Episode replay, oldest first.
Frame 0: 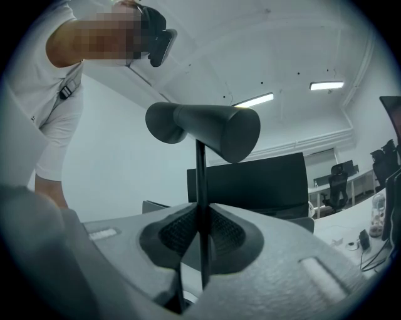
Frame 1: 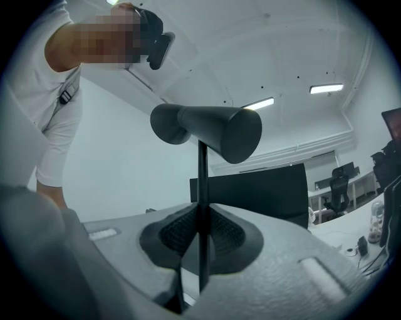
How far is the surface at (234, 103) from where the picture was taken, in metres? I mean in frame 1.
Maybe 2.46 m.

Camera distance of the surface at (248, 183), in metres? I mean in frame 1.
0.41 m from the camera.

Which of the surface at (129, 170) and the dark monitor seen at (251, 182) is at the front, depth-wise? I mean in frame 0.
It looks like the dark monitor seen at (251, 182) is nearer.

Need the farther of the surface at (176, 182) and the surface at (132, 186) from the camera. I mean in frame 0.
The surface at (176, 182) is farther.

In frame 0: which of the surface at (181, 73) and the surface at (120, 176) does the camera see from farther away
Looks like the surface at (181, 73).

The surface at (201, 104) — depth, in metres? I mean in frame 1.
It's roughly 2.60 m from the lens.

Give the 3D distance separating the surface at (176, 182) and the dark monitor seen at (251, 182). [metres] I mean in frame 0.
The distance is about 1.71 m.

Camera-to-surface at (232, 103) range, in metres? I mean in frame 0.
It's about 2.60 m away.

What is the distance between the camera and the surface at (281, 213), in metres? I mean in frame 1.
Depth: 0.31 m.

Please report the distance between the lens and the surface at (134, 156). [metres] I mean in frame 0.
The camera is 1.28 m from the surface at (134, 156).

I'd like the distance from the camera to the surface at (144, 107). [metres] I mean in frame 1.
Somewhere near 1.78 m.

